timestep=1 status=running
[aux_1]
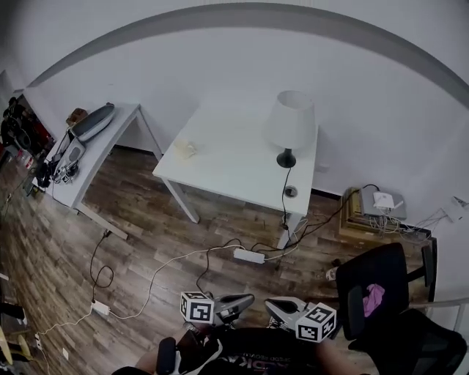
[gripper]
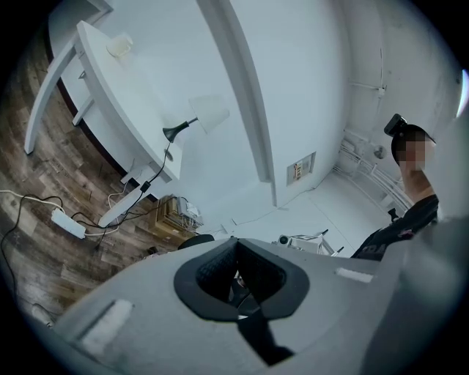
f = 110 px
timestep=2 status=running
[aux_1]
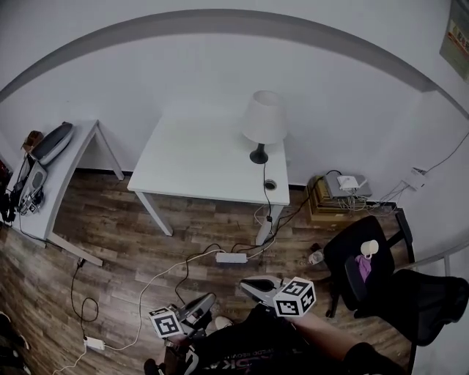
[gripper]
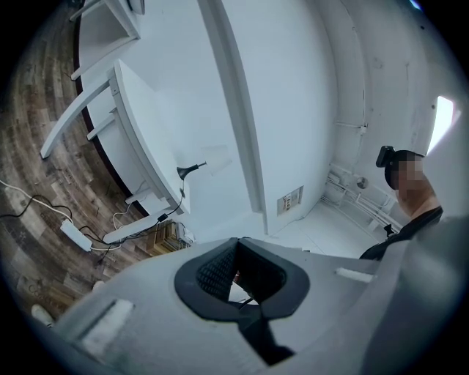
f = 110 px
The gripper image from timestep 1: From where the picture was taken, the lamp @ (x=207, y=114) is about forty-eight centimetres away.
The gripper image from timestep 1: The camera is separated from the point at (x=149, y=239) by eighty-one centimetres.
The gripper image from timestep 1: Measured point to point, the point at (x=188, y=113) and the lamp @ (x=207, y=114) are thirty-nine centimetres apart.
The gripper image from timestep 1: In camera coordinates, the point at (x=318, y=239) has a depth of eighteen centimetres.
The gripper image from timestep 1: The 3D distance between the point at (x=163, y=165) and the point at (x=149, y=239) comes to ninety centimetres.
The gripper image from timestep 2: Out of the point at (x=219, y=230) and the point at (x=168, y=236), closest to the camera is the point at (x=168, y=236).
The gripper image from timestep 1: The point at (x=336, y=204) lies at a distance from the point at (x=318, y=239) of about two hundred twenty-one centimetres.
